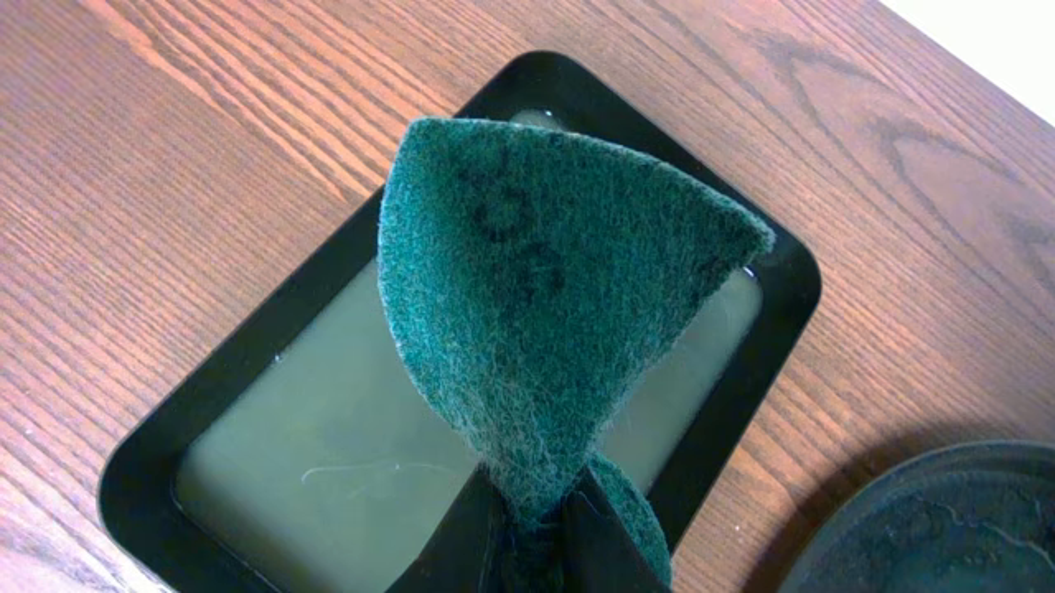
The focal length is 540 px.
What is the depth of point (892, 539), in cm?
26.5
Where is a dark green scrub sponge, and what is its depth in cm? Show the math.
Location: (557, 246)
Edge pixels: (391, 171), (639, 375)
Apparent span = sqrt((639 - 391)^2 + (375 - 171)^2) = 321 px
Actual span ≈ 5.0 cm
Distance = focal length * actual span / apparent span = 540 * 5.0 / 321 = 8.4 cm
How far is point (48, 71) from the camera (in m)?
0.25
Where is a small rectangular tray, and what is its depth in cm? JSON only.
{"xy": [544, 83], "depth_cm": 27.6}
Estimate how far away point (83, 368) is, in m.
0.22
